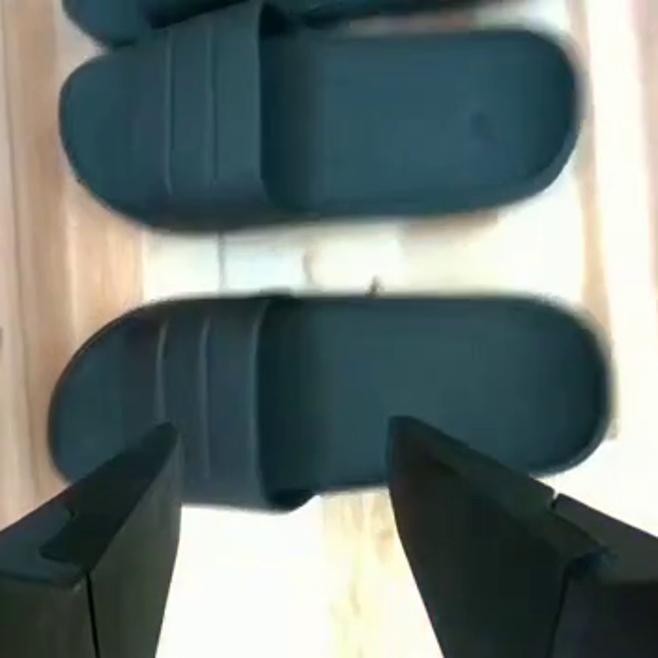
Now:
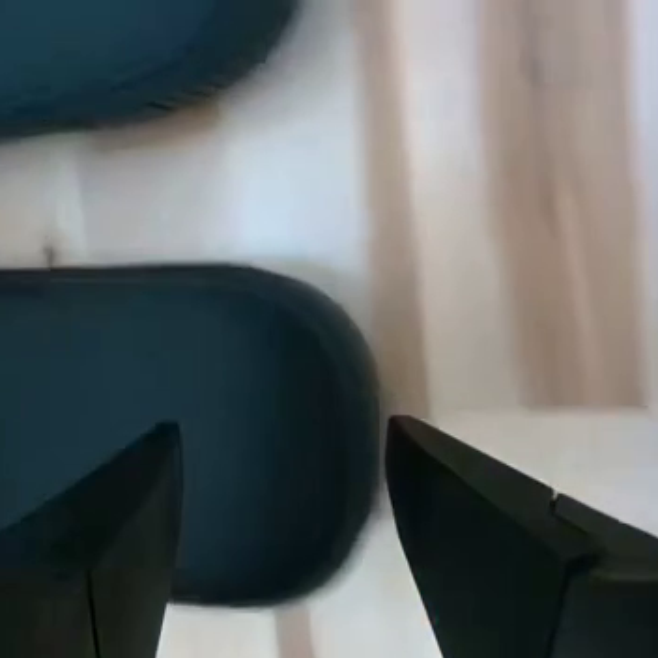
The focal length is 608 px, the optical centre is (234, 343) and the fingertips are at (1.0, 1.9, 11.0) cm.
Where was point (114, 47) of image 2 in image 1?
[468, 181]
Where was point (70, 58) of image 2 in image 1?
[437, 185]
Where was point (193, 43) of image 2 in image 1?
[519, 183]
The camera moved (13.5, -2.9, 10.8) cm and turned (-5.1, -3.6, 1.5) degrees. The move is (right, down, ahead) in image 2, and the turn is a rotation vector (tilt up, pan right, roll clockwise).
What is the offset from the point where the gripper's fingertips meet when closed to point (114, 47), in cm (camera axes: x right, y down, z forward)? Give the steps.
Match in image 1: (468, 181)
Lens distortion: small
Without the rotation = (468, 181) rotated by (5.1, 3.6, -1.5) degrees = (515, 109)
Shift in x = 515 - 114 = 401 px
Pixels from centre = 515 - 234 = 281 px
Depth = (focal length * move right - pixels from centre * move ahead) / shift = (608 * 13.5 - 281 * 10.8) / 401 = (8208 - 3034.8) / 401 = 5173.2 / 401 = 12.9 cm
Right of the camera = (x - centre x) * depth / focal length = (114 - 234) * 12.9 / 608 = -2.5 cm
Down from the camera = (y - centre y) * depth / focal length = (47 - 343) * 12.9 / 608 = -6.3 cm
From the fingertips = (right, down, depth) - fingertips = (-2.5, -6.3, 12.9) - (1.0, 1.9, 11.0) = (-3.5, -8.2, 1.9) cm
Between the fingers? no
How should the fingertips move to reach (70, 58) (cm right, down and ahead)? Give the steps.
Match in image 1: (437, 185)
Lens distortion: small
Without the rotation = (437, 185) rotated by (5.1, 3.6, -1.5) degrees = (482, 115)
Shift in x = 482 - 70 = 412 px
Pixels from centre = 482 - 234 = 248 px
Depth = (focal length * move right - pixels from centre * move ahead) / shift = (608 * 13.5 - 248 * 10.8) / 412 = (8208 - 2678.4) / 412 = 5529.6 / 412 = 13.4 cm
Right of the camera = (x - centre x) * depth / focal length = (70 - 234) * 13.4 / 608 = -3.6 cm
Down from the camera = (y - centre y) * depth / focal length = (58 - 343) * 13.4 / 608 = -6.3 cm
From the fingertips = (right, down, depth) - fingertips = (-3.6, -6.3, 13.4) - (1.0, 1.9, 11.0) = (-4.6, -8.2, 2.4) cm
Between the fingers? no
